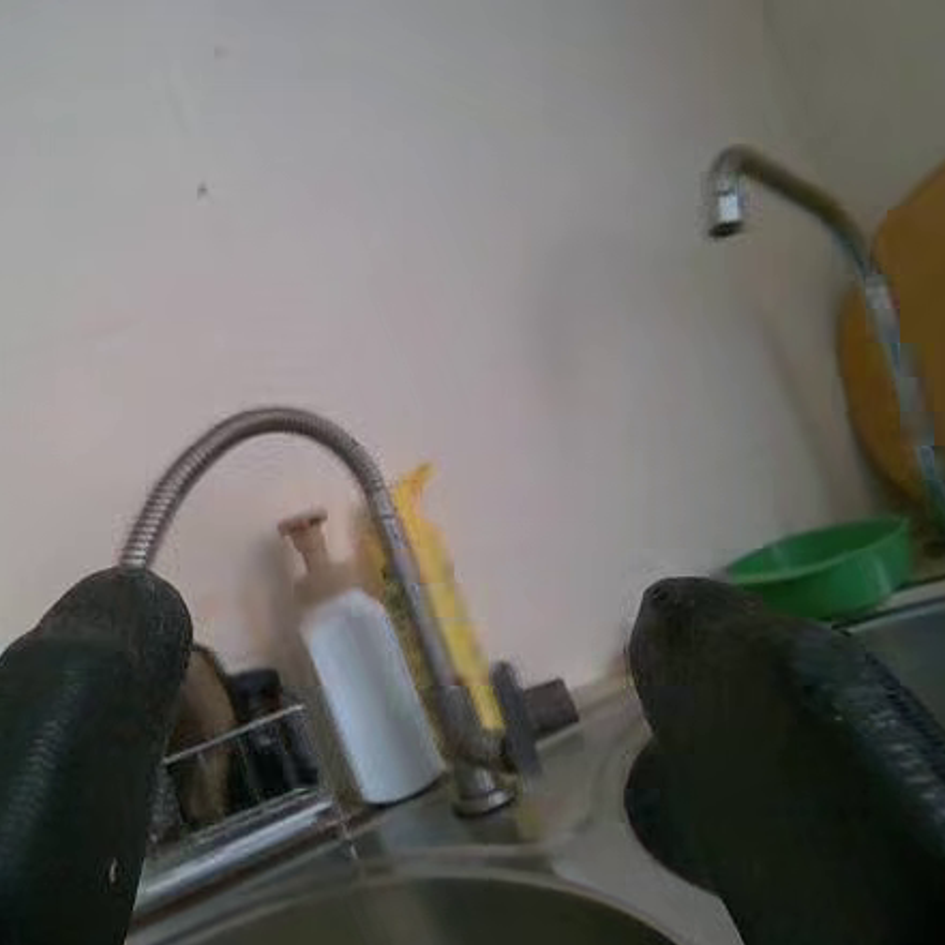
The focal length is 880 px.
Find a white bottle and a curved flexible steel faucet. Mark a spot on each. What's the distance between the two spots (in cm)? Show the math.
White bottle: at (382, 727), depth ≈ 54.5 cm
Curved flexible steel faucet: at (740, 161), depth ≈ 63.1 cm
Gap in the image plane ≈ 47.0 cm
Depth gap = 63.1 − 54.5 = 8.6 cm
Total distance = √(gap in the image plane² + depth gap²) = √(47.0² + 8.6²) = 47.8 cm
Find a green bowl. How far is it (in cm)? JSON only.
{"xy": [838, 568], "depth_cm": 59.8}
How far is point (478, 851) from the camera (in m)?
0.453
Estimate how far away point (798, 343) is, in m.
0.812
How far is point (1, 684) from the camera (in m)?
0.071
